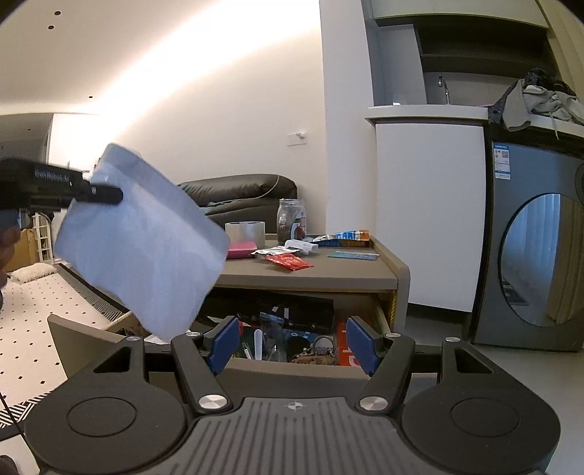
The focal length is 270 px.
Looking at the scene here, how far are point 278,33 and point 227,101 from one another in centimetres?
76.5

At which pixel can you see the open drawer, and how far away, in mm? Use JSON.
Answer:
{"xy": [288, 344], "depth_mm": 361}

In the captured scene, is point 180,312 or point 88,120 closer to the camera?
point 180,312

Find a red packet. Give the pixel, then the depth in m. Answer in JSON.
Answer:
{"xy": [290, 261], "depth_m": 0.413}

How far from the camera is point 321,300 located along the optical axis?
1.461 feet

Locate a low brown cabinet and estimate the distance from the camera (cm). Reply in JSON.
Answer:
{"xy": [398, 278], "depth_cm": 34.3}

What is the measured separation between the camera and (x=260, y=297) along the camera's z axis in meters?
0.425

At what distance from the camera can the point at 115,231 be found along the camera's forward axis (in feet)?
0.696

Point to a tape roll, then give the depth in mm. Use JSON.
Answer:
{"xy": [245, 234], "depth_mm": 584}

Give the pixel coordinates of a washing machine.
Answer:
(529, 256)

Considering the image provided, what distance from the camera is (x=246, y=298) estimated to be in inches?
16.66

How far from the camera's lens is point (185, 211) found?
25.5cm

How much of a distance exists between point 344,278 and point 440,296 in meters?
0.834

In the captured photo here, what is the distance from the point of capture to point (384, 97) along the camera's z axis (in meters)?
1.192

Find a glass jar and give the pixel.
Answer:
(291, 221)

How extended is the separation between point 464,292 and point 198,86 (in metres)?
2.765

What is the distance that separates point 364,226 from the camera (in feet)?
3.997

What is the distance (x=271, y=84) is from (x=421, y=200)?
5.174ft

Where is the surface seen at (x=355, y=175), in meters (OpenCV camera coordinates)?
(0.288, -0.387, 1.189)

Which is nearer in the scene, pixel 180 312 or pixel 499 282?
pixel 180 312

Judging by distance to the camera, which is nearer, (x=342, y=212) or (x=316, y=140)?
(x=342, y=212)

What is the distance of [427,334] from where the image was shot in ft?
3.443

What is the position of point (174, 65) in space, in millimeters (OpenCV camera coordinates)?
(-1356, -2222, 2308)
